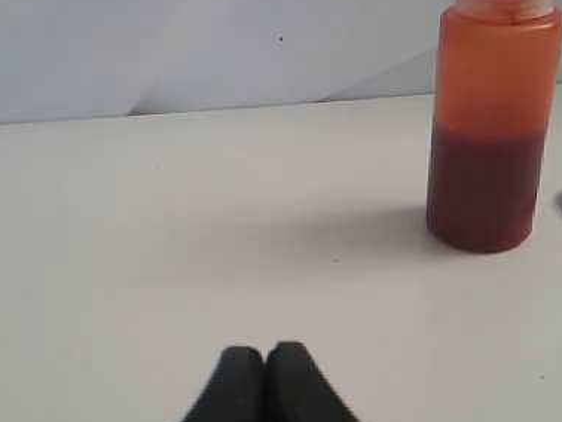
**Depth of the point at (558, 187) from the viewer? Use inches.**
21.1 in

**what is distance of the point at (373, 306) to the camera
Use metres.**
0.420 m

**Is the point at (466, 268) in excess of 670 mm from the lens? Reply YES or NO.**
NO

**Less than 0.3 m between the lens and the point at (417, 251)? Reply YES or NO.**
NO

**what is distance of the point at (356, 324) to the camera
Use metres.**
0.406 m

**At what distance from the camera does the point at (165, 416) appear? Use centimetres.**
35.0 cm

